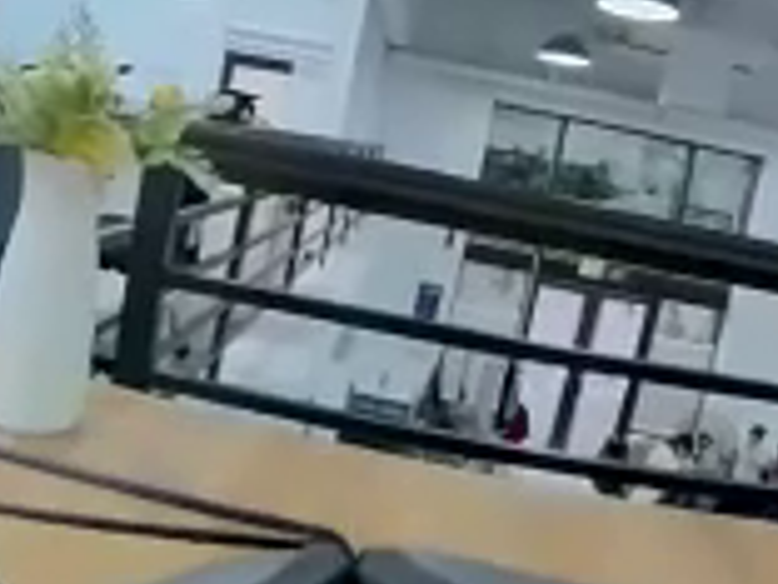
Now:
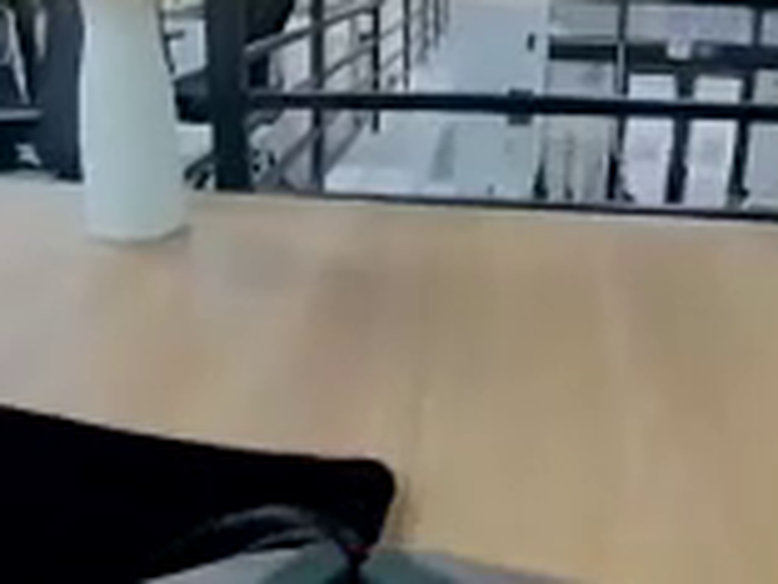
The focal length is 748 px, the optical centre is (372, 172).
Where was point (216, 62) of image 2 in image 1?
[145, 218]
